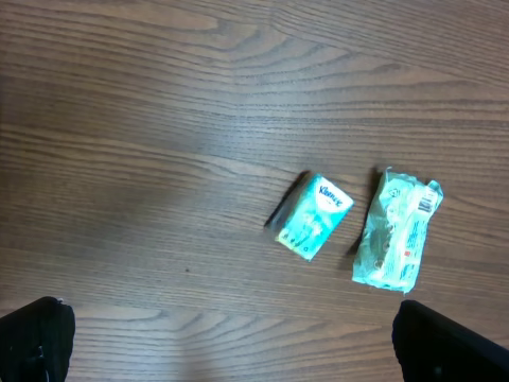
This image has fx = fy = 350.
Prompt: Before I do anything, I need to know how wide the teal packet near 406,201 is. No need to be exact.
Response: 6 cm

Prompt: What's the overall length of the teal packet near 406,201? No need to be exact.
Response: 11 cm

Prompt: Depth to the teal packet near 406,201, please. No need to be exact.
Response: 34 cm

